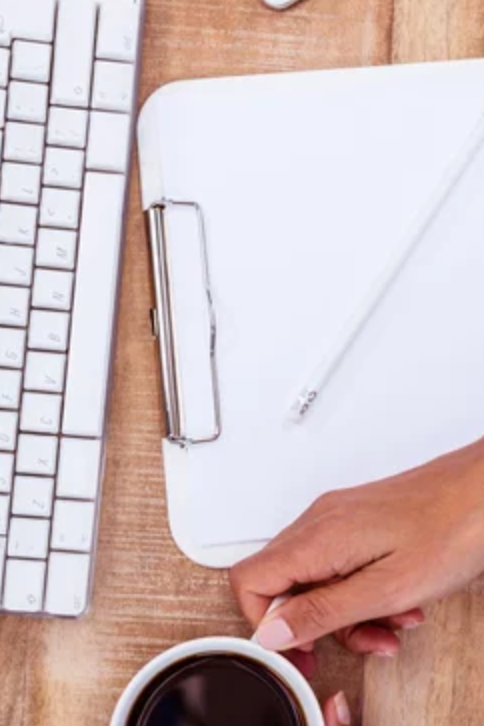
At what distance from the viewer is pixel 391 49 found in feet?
2.34

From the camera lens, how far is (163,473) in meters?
0.69

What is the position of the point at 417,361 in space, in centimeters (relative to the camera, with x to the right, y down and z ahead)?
(11, 0, 69)

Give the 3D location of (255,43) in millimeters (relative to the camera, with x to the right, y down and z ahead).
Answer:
(8, -198, 708)

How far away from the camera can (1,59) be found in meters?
0.65

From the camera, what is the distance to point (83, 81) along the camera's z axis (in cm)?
65

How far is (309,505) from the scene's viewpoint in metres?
0.68

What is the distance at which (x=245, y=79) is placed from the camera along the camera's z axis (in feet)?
2.31

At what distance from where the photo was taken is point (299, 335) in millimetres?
695

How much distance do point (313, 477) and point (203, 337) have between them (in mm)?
107

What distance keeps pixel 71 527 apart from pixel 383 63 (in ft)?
1.12

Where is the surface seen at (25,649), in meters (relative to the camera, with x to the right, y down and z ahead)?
(-0.13, 0.17, 0.68)

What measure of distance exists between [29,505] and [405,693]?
0.83 feet

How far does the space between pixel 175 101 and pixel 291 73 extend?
74 millimetres

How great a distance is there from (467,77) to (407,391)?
0.20m

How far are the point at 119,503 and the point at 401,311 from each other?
206 millimetres

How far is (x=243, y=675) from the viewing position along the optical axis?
63cm

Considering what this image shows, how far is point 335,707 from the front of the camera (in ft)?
2.19
